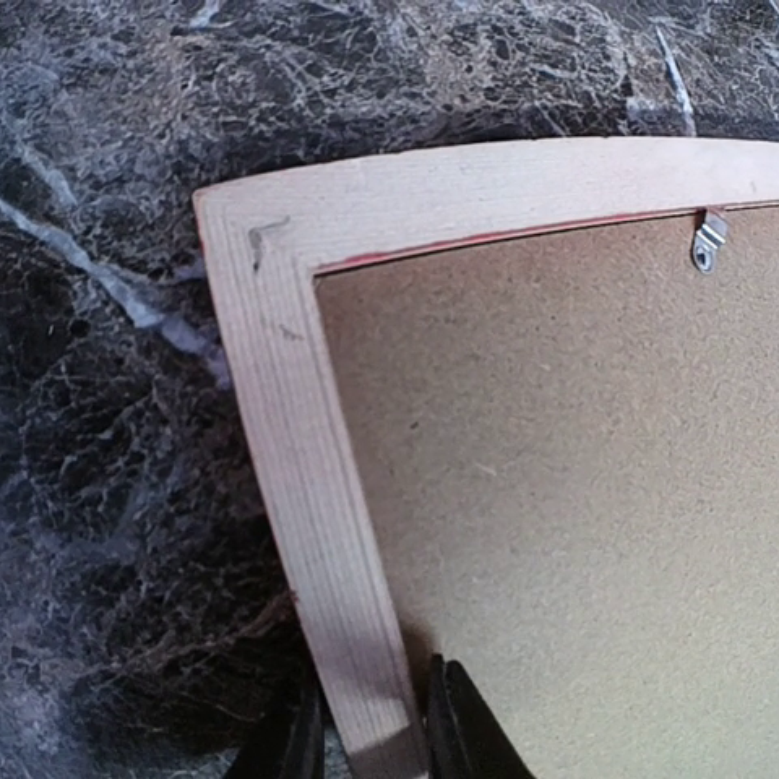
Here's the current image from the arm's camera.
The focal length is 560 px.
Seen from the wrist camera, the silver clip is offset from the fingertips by 7.9 centimetres right.
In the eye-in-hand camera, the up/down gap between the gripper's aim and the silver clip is 7.6 centimetres up.
